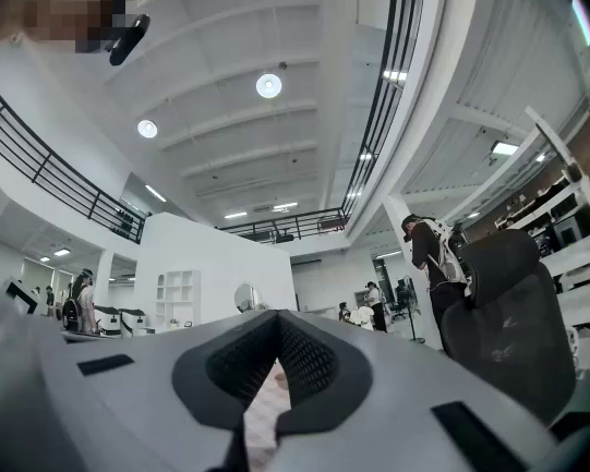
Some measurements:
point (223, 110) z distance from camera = 389 centimeters
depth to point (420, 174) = 243 centimeters
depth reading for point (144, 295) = 286 centimeters
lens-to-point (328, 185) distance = 602 centimeters
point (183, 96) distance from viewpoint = 311 centimeters
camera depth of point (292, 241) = 479 centimeters
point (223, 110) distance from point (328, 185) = 442 centimeters
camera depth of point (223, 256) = 319 centimeters
